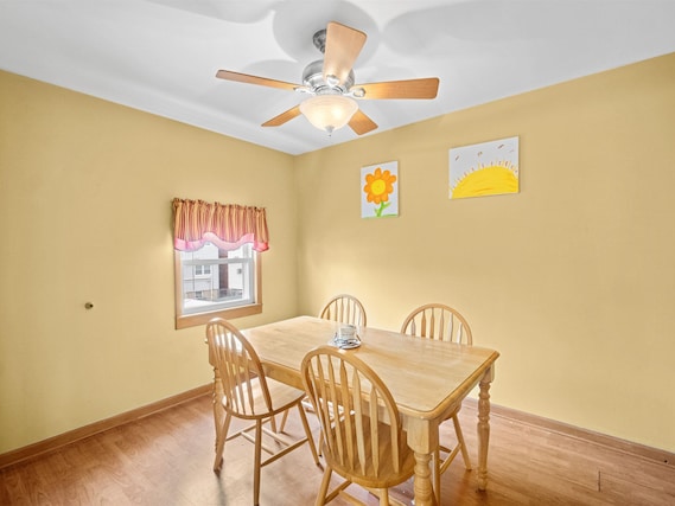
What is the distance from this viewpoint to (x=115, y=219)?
251 centimetres

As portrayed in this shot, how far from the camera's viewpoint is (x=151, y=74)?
2.13 meters

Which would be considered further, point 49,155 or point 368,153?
point 368,153

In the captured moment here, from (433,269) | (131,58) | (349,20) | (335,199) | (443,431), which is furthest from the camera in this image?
(335,199)

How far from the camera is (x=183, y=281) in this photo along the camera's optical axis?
294 centimetres

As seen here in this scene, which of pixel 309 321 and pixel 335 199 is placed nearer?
pixel 309 321

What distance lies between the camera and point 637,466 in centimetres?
194

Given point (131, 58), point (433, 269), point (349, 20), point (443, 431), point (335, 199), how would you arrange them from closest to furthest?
point (349, 20), point (131, 58), point (443, 431), point (433, 269), point (335, 199)

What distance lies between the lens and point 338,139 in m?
3.40

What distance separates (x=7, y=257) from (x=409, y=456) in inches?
103

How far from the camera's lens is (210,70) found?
210 cm

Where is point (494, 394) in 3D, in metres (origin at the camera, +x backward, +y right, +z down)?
(-2.56, 1.23, 1.11)

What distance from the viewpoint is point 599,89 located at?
2125 mm

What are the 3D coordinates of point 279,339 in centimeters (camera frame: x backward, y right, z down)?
(-211, -37, 56)

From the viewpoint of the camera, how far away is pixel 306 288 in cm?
390

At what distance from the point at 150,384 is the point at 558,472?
2943mm

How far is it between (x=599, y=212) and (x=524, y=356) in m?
1.12

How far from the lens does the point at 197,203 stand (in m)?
2.91

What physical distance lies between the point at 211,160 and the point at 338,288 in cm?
180

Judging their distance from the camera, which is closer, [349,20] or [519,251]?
[349,20]

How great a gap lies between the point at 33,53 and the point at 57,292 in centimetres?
147

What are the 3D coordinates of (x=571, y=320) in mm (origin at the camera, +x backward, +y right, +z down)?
(-2239, 1613, 468)

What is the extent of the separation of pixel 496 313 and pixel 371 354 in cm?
129
